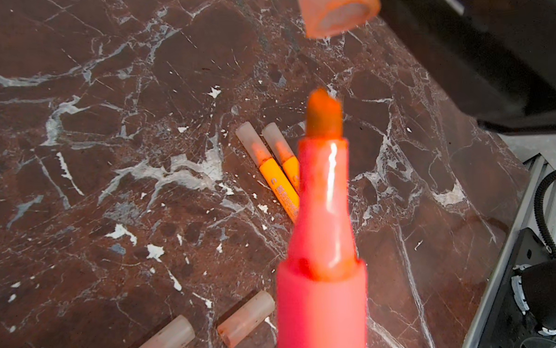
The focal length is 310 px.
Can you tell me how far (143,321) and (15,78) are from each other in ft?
0.573

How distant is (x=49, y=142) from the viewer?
0.227 metres

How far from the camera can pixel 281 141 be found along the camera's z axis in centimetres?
28.2

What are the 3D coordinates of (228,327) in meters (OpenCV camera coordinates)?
(-0.029, 0.090, 0.200)

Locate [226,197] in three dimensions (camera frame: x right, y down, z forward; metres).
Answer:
(-0.037, 0.017, 0.252)

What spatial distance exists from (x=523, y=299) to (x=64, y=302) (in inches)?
15.31

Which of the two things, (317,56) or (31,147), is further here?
(317,56)

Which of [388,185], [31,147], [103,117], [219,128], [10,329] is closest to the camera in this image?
[10,329]

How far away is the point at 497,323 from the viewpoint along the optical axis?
0.905 ft

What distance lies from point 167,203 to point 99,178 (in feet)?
0.142

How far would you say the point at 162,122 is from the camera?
0.263 m

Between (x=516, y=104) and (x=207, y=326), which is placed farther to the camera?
(x=207, y=326)

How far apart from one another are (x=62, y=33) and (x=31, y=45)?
23 mm

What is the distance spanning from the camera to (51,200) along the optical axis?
0.691 ft

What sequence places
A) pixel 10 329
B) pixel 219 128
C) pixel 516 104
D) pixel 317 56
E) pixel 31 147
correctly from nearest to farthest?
pixel 516 104 < pixel 10 329 < pixel 31 147 < pixel 219 128 < pixel 317 56

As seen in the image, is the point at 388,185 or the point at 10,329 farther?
the point at 388,185

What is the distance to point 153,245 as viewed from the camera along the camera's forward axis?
0.712ft

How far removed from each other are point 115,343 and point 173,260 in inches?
2.00

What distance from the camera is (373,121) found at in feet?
1.201

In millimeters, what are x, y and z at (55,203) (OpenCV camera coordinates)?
(-131, 17, 211)

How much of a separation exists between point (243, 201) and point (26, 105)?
0.496 feet

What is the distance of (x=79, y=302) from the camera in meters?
0.190

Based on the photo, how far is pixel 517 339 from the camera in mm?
269
